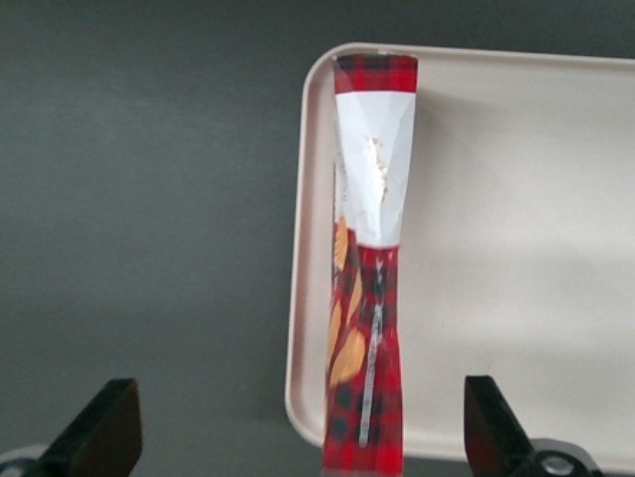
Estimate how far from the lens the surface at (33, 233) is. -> The surface at (33, 233) sits about 15.5 in away.
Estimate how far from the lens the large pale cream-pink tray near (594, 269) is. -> The large pale cream-pink tray near (594, 269) sits about 14.1 in away.
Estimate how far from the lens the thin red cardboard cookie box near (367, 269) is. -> The thin red cardboard cookie box near (367, 269) sits about 10.5 in away.
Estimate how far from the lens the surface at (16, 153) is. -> The surface at (16, 153) sits about 15.2 in away.
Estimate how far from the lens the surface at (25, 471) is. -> The surface at (25, 471) sits about 4.3 in away.
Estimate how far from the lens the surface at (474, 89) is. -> The surface at (474, 89) sits about 13.9 in away.
